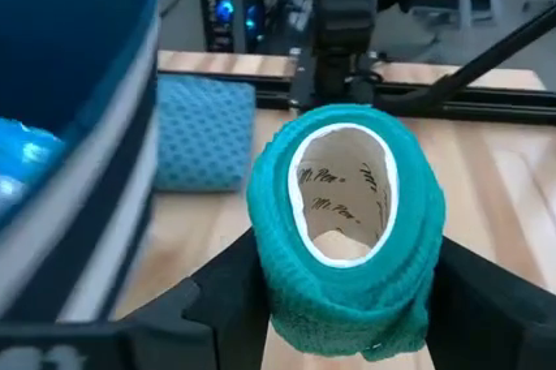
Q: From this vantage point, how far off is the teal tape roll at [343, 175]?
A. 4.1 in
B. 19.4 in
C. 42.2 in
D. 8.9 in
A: A.
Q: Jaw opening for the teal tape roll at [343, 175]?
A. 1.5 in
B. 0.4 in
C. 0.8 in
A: A.
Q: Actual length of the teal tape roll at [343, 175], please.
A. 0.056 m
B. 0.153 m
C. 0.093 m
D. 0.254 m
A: A.
